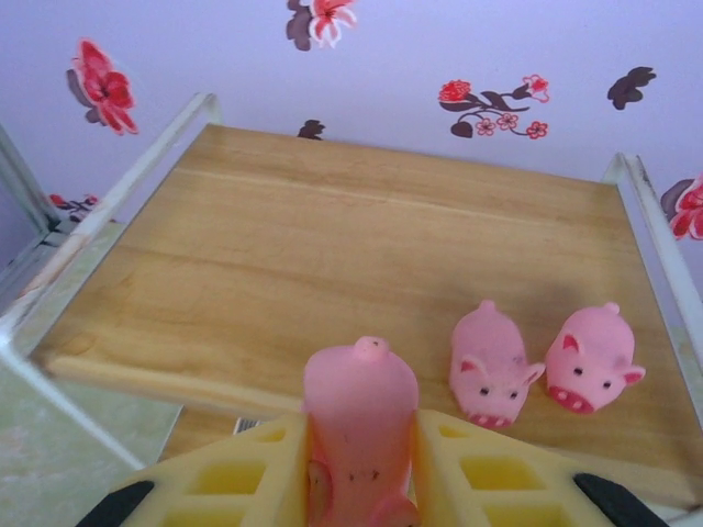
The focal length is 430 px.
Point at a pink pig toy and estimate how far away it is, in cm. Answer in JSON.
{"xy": [491, 376], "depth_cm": 16.3}
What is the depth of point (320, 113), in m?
0.492
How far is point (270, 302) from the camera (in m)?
0.212
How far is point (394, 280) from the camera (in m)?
0.224
